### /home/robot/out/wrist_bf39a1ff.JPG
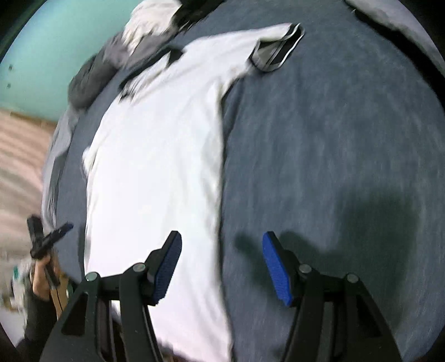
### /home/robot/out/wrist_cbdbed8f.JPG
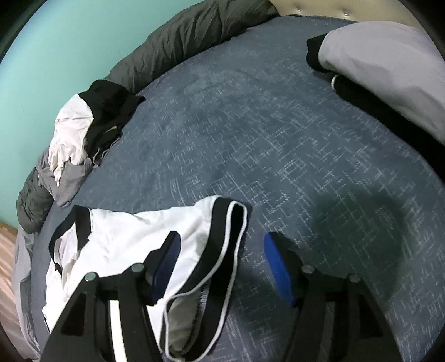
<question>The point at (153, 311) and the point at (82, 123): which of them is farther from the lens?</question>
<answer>The point at (82, 123) is the more distant one.</answer>
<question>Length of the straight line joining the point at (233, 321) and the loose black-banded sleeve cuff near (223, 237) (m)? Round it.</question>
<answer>Approximately 0.07 meters.</answer>
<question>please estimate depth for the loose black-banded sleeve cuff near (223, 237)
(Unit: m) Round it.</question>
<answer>Approximately 0.12 meters.</answer>
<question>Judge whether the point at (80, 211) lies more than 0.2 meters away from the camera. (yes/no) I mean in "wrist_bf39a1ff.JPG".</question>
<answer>yes</answer>
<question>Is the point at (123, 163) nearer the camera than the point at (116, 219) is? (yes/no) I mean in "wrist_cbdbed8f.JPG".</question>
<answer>no</answer>
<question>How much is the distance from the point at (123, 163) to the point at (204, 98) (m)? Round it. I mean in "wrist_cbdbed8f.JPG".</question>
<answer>I'd say 0.20 meters.</answer>
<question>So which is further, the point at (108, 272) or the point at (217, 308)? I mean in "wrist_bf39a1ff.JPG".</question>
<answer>The point at (108, 272), I'd say.</answer>
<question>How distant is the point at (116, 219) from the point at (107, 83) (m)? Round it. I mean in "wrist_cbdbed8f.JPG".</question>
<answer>I get 0.54 meters.</answer>
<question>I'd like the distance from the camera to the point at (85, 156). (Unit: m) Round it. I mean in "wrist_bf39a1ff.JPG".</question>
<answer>Its depth is about 0.50 meters.</answer>
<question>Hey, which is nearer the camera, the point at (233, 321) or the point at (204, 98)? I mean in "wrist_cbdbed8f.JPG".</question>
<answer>The closer one is the point at (233, 321).</answer>
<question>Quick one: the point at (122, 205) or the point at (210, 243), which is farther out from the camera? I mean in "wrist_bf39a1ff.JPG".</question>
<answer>The point at (122, 205) is farther.</answer>
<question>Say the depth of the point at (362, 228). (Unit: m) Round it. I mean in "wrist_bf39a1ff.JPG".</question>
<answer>Close to 0.10 meters.</answer>
